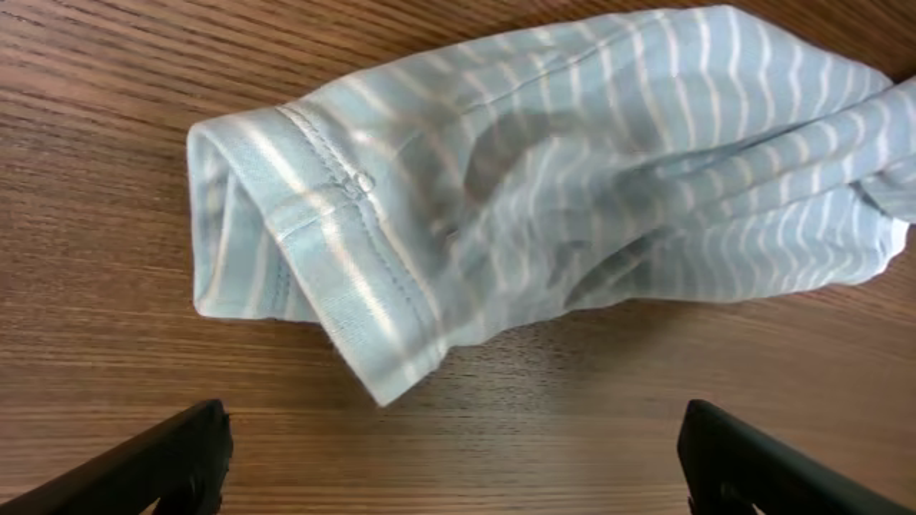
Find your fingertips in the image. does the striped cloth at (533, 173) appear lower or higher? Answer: Higher.
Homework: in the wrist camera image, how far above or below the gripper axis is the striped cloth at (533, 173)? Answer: Up: 35 millimeters.
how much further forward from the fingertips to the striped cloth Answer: About 62 millimeters.
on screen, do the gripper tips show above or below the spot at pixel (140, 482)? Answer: Above.
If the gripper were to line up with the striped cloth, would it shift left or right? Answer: Right.
